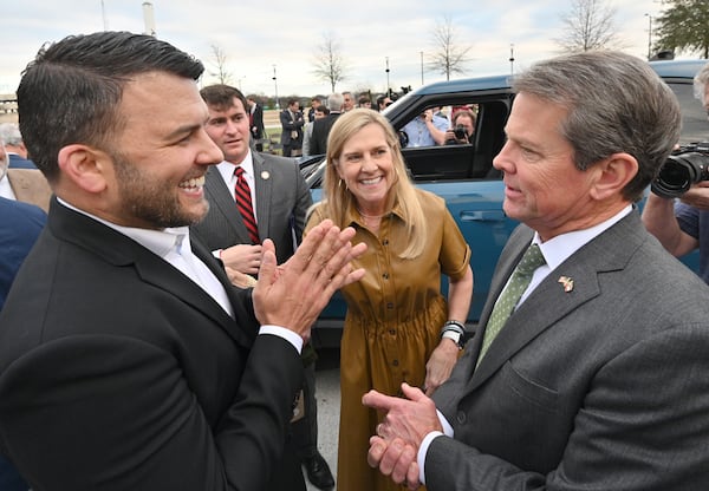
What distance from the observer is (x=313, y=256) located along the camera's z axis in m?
1.33

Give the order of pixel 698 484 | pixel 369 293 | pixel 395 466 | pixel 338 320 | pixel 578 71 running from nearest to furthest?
1. pixel 698 484
2. pixel 578 71
3. pixel 395 466
4. pixel 369 293
5. pixel 338 320

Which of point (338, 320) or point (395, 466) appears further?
point (338, 320)

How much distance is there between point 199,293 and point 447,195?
2.40 metres

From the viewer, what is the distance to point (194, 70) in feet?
3.90

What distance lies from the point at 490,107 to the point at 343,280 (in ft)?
11.6

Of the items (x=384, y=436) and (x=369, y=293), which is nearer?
(x=384, y=436)

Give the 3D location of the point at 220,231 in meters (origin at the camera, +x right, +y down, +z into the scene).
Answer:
(-0.69, -0.07, 2.45)

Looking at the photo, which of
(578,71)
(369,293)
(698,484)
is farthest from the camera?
(369,293)

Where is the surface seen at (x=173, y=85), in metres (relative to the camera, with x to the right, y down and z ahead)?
(-0.42, -0.37, 1.12)

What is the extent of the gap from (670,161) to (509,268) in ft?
2.00

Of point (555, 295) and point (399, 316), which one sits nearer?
point (555, 295)

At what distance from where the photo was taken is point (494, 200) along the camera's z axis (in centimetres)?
318

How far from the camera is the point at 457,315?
2.29m

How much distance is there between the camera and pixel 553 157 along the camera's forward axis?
1.21m

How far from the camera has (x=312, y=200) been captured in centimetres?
311

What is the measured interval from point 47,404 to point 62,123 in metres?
0.59

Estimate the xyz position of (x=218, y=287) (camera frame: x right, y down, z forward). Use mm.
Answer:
(-408, 125, 1433)

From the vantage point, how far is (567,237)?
1.28 meters

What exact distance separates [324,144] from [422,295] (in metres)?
5.70

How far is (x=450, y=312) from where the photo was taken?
2.32m

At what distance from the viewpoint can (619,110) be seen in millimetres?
1111

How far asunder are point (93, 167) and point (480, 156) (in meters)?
4.14
